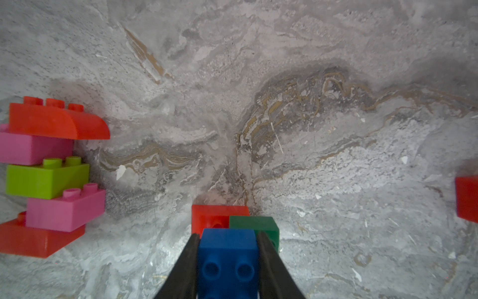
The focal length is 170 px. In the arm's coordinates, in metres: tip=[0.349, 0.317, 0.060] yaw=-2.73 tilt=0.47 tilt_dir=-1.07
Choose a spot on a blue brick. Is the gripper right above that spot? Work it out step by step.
Blue brick: at (227, 251)
Spot straight below the gripper: (230, 242)
Offset right in the picture ≈ 0.000 m
Offset up in the picture ≈ 0.007 m (measured parallel to the ground, though from here the point appears below the landing spot)
Picture right, in the arm's axes = (cos(yaw), sin(yaw)) = (cos(-2.73), sin(-2.73)) = (-0.916, -0.400)
Picture up, in the arm's axes = (-sin(yaw), cos(yaw)) = (0.400, -0.916)
Move = offset right × picture right + offset up × picture up = 0.000 × (-0.916, -0.400) + 0.007 × (0.400, -0.916) = (0.003, -0.006) m
Goal = tip + move = (0.349, 0.317) + (0.003, -0.006) = (0.352, 0.311) m
Distance to move = √(0.003² + (-0.006)²) = 0.007 m
Lined up (within 0.02 m)? 0.007 < 0.02, so yes
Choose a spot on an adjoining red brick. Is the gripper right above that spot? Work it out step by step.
Adjoining red brick: at (214, 215)
Spot straight below the gripper: (230, 242)
Offset right in the picture ≈ -0.014 m
Offset up in the picture ≈ 0.003 m
Picture right, in the arm's axes = (cos(yaw), sin(yaw)) = (cos(-2.73), sin(-2.73)) = (-0.916, -0.400)
Picture up, in the arm's axes = (-sin(yaw), cos(yaw)) = (0.400, -0.916)
Move = offset right × picture right + offset up × picture up = -0.014 × (-0.916, -0.400) + 0.003 × (0.400, -0.916) = (0.014, 0.003) m
Goal = tip + move = (0.349, 0.317) + (0.014, 0.003) = (0.363, 0.320) m
Distance to move = √(0.014² + 0.003²) = 0.014 m
Lined up (within 0.02 m)? 0.014 < 0.02, so yes
